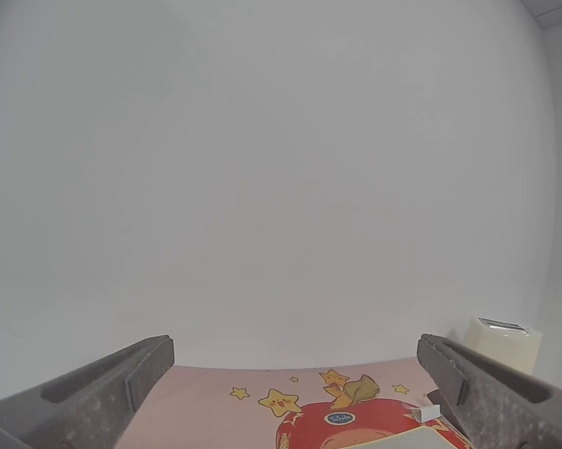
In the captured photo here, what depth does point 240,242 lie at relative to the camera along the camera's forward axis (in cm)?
52.3

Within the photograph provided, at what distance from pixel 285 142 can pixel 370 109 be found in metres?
0.245

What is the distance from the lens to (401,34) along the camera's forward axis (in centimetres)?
60.0

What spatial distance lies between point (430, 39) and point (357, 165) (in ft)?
1.673

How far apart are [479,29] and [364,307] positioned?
43.86 inches

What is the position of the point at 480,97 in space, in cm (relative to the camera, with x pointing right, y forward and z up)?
(69.8, 73.0, 43.8)

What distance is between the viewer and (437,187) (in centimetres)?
70.0

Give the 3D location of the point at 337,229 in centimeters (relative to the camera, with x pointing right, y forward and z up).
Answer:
(12.9, 59.7, -1.2)

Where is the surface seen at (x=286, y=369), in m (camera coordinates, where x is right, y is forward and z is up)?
(0.013, 0.580, -0.341)

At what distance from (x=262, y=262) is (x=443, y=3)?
103.3 cm

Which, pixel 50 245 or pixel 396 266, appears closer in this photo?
pixel 50 245

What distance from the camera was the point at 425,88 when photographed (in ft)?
2.116

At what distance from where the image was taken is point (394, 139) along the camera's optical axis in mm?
628

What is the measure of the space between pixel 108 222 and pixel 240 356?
0.378 m

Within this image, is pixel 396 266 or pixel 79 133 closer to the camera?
pixel 79 133

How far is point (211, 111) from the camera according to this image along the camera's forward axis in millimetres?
478

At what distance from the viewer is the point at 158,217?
46.5 centimetres

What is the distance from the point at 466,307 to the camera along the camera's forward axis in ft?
2.662

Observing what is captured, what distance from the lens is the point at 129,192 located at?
442 mm

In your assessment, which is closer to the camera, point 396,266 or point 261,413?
point 261,413

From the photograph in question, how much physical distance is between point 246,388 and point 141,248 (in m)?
0.339
